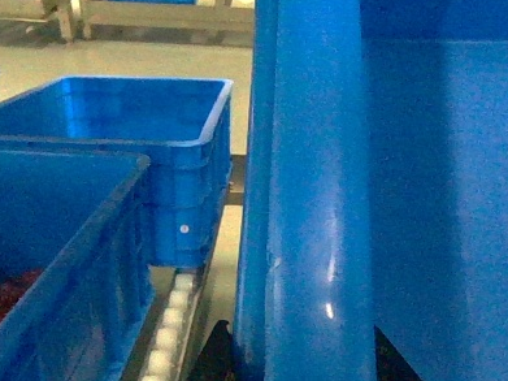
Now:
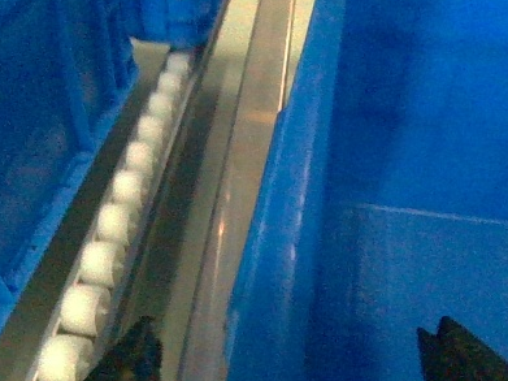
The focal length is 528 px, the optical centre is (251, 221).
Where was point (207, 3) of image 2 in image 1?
[206, 234]
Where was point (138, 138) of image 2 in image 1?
[157, 347]
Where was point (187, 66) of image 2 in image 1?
[192, 284]
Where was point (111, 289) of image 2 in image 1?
out of view
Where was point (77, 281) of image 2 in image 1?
out of view
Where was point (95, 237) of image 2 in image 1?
out of view
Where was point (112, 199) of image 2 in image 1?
out of view
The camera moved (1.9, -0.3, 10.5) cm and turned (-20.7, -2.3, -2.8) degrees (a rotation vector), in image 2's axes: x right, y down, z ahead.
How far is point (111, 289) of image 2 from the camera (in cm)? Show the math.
Same point in image 1: out of view, so can't triangulate
Depth ≈ 35.0 cm
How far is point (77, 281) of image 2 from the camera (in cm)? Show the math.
Same point in image 1: out of view, so can't triangulate
Depth ≈ 34.7 cm
